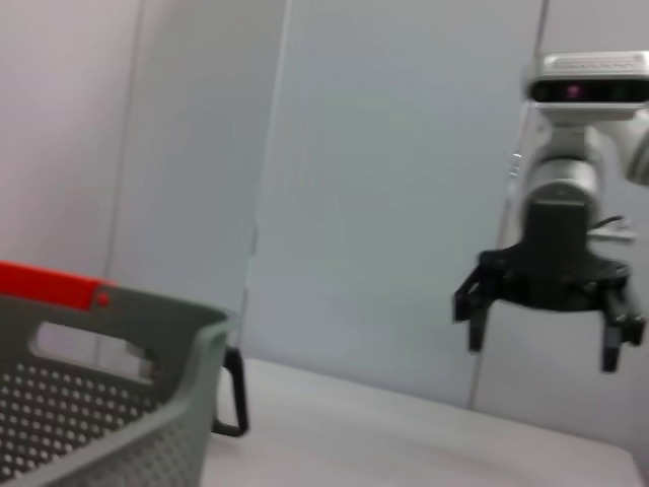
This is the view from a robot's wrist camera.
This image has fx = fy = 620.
Compare the depth of the point at (x=33, y=329) and the point at (x=280, y=152). Which is farther? Answer: The more distant is the point at (x=280, y=152).
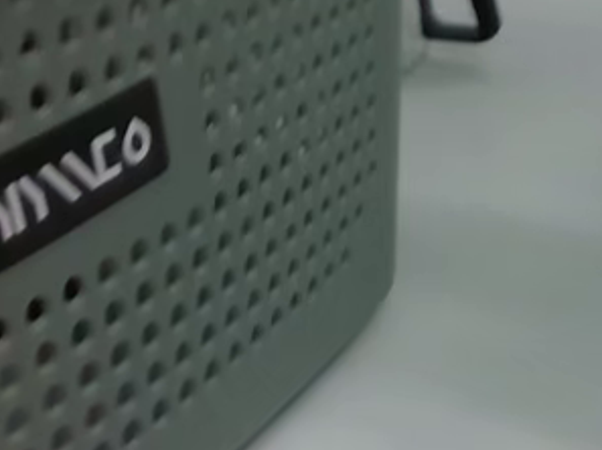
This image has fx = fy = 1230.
Compare the depth of the point at (x=550, y=390) and the point at (x=177, y=167). Which is farther? Answer: The more distant is the point at (x=550, y=390).
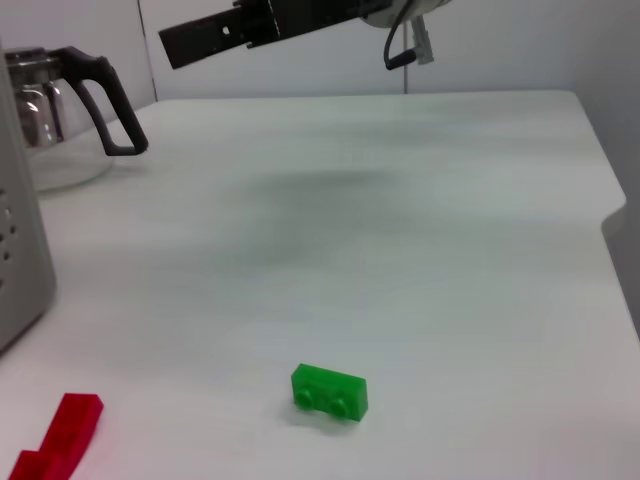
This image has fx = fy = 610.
Compare the depth of the point at (x=493, y=158) and the point at (x=154, y=359). Which is farther? Answer: The more distant is the point at (x=493, y=158).
